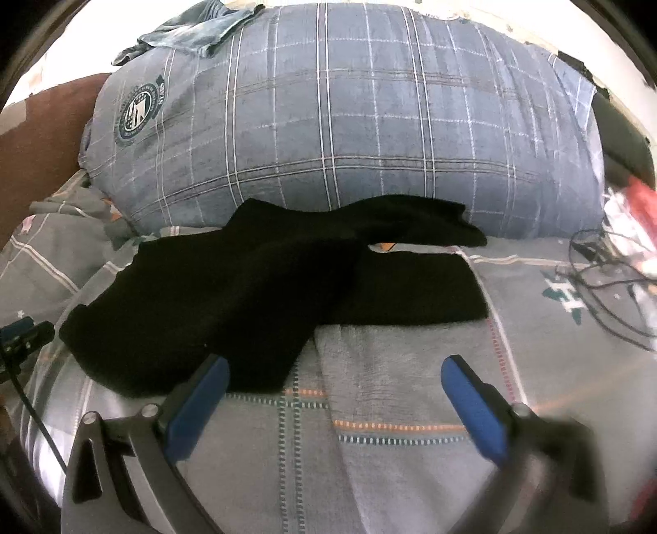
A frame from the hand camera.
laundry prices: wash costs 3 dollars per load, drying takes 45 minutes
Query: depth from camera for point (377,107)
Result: around 31.6 centimetres
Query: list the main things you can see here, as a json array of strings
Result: ["pillow", "black cloth", "bedspread", "cable", "gripper"]
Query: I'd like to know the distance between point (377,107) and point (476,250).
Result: around 25.9 centimetres
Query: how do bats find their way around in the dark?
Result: most of them use echolocation, making high-pitched sounds and listening for the echoes.
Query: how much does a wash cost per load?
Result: 3 dollars
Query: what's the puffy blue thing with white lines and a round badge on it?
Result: a pillow
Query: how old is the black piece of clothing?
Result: i can't tell its age from a photo.
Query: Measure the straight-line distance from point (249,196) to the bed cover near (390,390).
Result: around 35.3 centimetres
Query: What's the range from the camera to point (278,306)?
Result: around 19.3 centimetres
